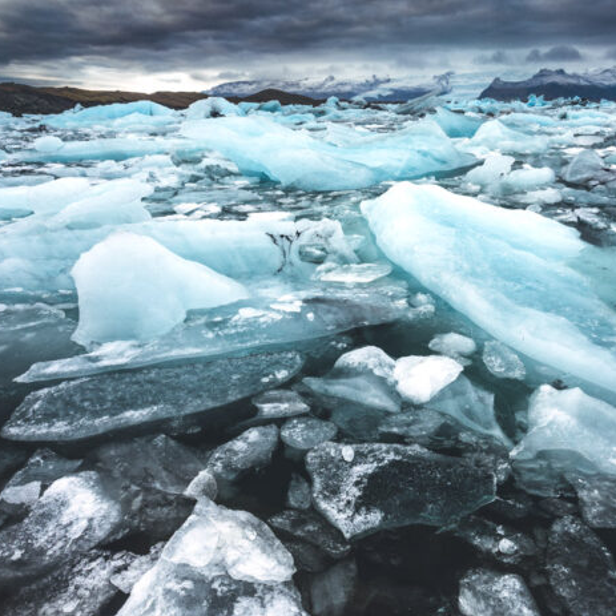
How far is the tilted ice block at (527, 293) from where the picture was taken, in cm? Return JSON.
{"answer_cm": 389.5}
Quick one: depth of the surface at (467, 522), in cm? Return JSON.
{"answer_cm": 230.1}
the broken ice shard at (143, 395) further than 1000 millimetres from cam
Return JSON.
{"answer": true}
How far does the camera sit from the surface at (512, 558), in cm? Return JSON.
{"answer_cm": 218.6}
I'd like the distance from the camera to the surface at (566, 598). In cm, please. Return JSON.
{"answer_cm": 207.0}
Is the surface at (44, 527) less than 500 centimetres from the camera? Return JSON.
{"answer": true}
